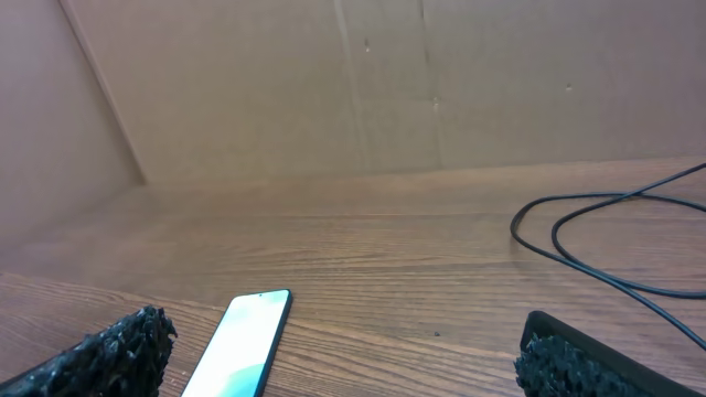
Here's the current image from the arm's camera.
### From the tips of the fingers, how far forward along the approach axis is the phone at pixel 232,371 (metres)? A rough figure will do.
0.15 metres

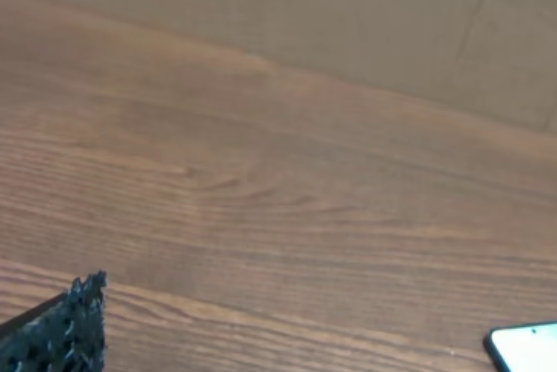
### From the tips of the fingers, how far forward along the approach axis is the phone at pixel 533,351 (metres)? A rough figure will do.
0.16 metres

